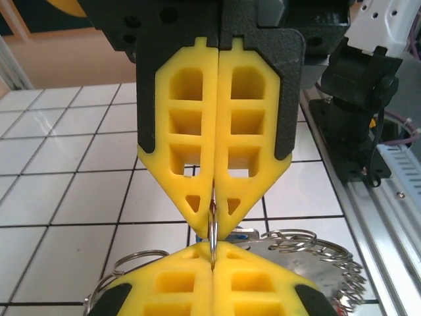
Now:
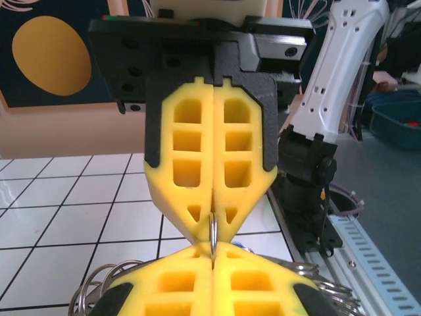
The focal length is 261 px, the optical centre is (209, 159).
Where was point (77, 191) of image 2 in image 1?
[110, 120]
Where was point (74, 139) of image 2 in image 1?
[100, 66]
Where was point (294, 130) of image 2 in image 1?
[349, 43]
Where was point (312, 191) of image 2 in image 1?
[361, 117]
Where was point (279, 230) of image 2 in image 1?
[320, 159]
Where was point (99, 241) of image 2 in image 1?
[135, 168]
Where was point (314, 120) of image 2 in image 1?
[377, 29]
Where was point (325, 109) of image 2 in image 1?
[394, 12]
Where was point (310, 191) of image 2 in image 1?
[358, 117]
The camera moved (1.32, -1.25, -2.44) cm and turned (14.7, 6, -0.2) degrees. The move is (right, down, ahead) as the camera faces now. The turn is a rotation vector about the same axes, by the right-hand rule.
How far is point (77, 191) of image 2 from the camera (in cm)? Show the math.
Same point in image 1: (110, 120)
Lens distortion: small
Corrected for the turn = (110, 120) rotated by (-14.7, -6, 0.2) degrees = (78, 187)
Parallax in y = 187 - 191 = -4 px, too small to triangulate
Depth ≈ 53.2 cm
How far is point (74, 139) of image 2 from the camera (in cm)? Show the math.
Same point in image 1: (100, 66)
Lens distortion: small
Corrected for the turn = (100, 66) rotated by (-14.7, -6, 0.2) degrees = (74, 134)
Parallax in y = 134 - 139 = -5 px, too small to triangulate
Depth ≈ 72.3 cm
